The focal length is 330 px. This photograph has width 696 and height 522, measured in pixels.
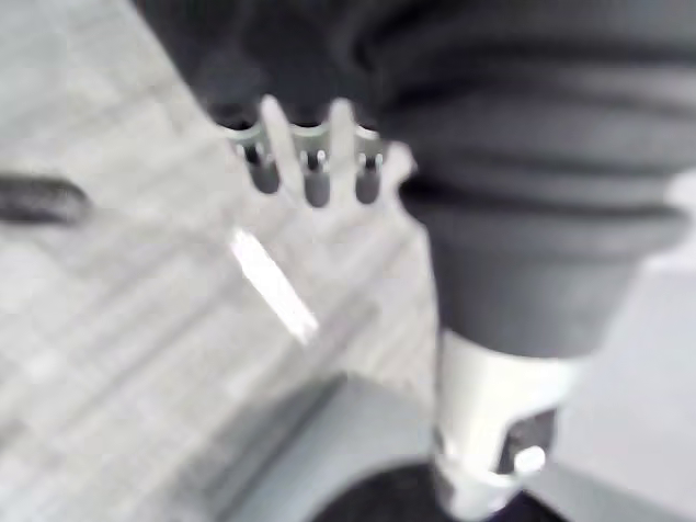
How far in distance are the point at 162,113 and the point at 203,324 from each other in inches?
14.24

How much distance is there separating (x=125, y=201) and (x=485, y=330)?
62.1 cm

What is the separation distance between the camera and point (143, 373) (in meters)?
0.55

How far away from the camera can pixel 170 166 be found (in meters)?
0.57

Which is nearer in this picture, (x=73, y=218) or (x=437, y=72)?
(x=437, y=72)

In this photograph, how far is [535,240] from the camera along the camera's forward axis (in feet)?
0.15

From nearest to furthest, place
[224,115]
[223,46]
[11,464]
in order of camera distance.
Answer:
1. [223,46]
2. [224,115]
3. [11,464]

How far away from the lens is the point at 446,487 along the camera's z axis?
0.242 ft

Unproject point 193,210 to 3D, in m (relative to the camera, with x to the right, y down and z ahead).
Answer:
(-0.270, -0.089, 0.592)

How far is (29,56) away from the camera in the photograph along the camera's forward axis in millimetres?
477

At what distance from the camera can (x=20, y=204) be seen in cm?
47.1

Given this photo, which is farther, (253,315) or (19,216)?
(253,315)

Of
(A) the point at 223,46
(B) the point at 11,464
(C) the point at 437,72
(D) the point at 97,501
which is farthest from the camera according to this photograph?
(D) the point at 97,501

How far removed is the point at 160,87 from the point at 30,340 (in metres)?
0.43

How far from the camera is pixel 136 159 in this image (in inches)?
21.54

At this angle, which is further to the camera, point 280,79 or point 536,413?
point 280,79

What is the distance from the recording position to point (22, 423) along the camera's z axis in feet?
1.53

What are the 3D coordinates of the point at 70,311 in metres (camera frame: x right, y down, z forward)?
(-0.410, 0.076, 0.500)

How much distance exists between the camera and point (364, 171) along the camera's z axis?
0.15 meters

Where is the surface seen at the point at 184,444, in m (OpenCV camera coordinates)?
(-0.283, 0.319, 0.576)

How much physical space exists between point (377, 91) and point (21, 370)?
64.2 cm

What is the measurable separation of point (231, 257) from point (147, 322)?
0.17 m

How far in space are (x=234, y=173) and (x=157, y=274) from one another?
0.22 metres
